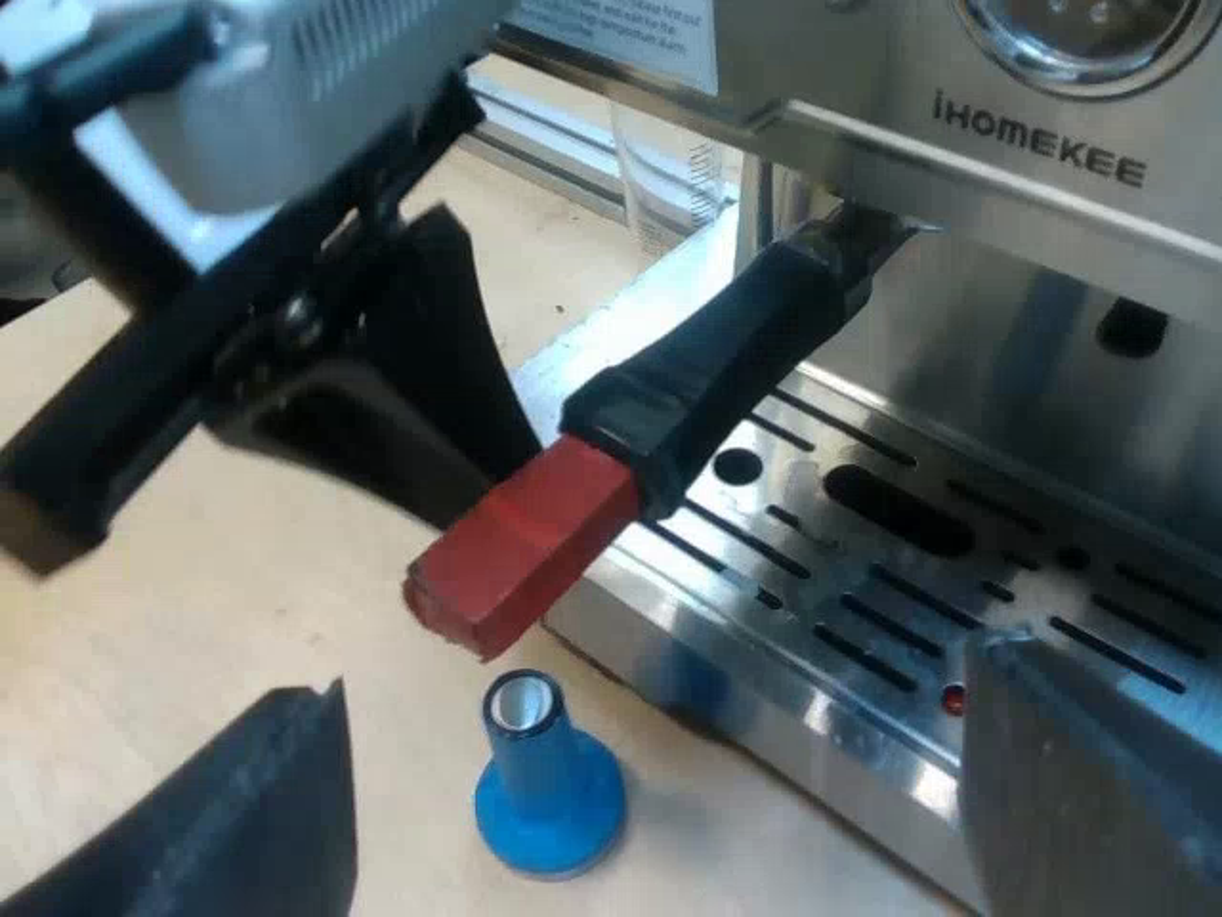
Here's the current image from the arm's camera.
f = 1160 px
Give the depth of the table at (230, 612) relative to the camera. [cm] 46.5 centimeters
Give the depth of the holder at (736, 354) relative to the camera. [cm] 25.0 centimeters
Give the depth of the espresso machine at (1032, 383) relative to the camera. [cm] 38.2 centimeters
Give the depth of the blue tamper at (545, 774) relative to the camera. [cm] 35.2 centimeters
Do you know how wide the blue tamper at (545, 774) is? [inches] 1.8 inches
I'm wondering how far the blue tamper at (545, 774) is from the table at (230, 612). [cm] 17.8 centimeters
